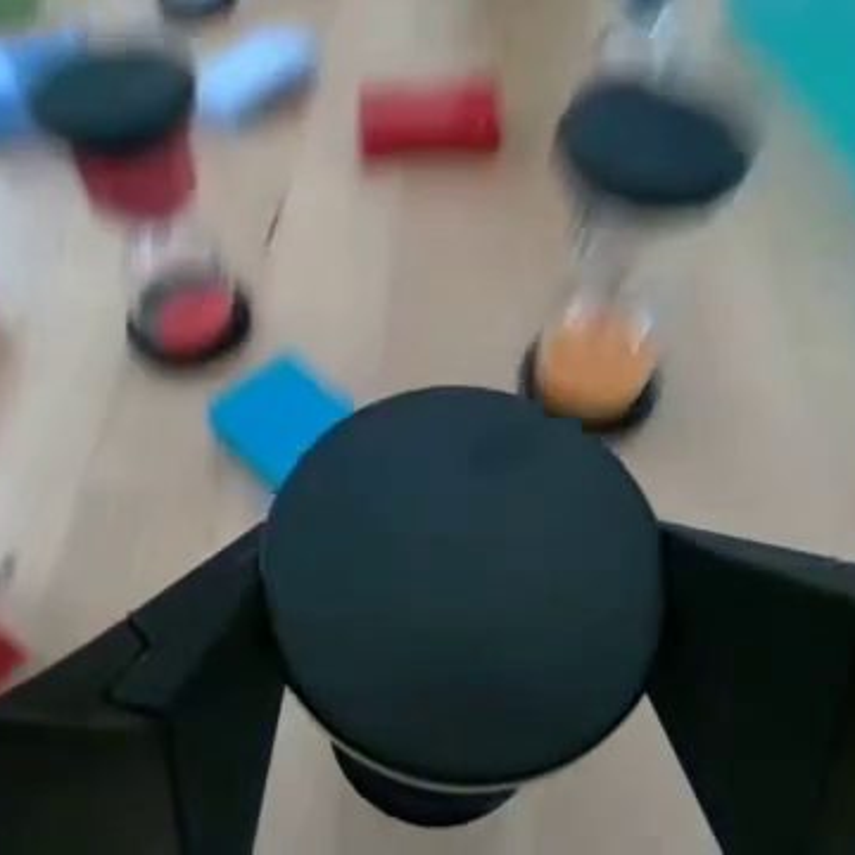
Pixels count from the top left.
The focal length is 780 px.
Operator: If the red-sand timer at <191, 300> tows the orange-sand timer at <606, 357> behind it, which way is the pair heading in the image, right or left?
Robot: left
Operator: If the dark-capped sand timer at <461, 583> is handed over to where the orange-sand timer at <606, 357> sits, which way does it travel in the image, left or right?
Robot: right
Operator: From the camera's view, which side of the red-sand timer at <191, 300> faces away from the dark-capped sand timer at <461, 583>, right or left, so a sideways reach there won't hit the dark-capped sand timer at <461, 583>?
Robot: left
